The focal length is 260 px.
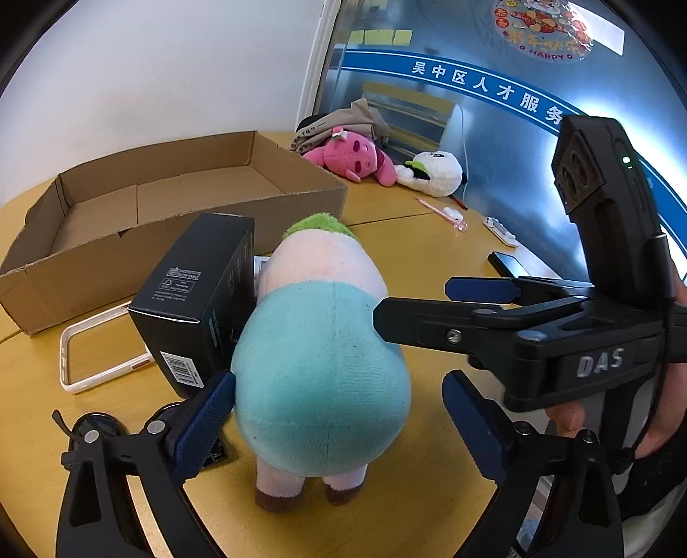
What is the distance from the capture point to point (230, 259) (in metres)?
0.139

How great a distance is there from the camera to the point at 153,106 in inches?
21.87

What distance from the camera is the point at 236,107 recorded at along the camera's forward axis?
77.0cm

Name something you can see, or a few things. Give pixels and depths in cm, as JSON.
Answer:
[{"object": "teal-and-pink green-tufted plush toy", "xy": [320, 344], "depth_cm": 10.1}, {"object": "open brown cardboard box", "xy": [155, 193], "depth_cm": 36.5}, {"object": "leaning black carton", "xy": [202, 301], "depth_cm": 11.2}]

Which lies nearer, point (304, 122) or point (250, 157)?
point (250, 157)

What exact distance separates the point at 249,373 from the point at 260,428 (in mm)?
22

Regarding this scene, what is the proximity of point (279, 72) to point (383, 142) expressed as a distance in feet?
1.740

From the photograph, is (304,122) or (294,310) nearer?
(294,310)

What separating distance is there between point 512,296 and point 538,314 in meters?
0.102

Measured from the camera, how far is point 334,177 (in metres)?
0.325

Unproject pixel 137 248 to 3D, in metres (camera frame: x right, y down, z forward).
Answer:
(-0.186, -0.044, 0.188)

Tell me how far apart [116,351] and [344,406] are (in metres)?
0.210

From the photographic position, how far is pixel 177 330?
0.344 feet

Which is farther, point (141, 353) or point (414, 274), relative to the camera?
point (414, 274)

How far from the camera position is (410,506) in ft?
0.452

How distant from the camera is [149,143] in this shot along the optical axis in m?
0.642

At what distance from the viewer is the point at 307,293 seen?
12.3cm

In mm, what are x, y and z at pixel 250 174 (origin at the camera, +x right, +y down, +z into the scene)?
(-185, -254, 487)
